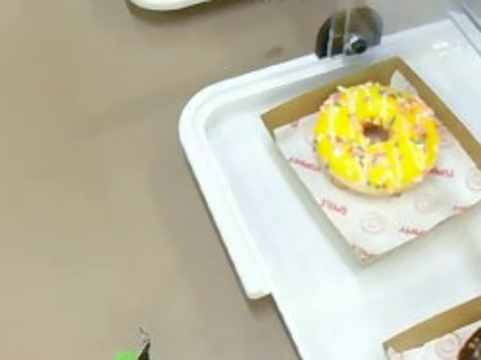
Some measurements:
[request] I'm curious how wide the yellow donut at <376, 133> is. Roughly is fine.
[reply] Close to 90 mm.
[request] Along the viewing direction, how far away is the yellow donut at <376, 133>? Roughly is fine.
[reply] Looks like 510 mm.
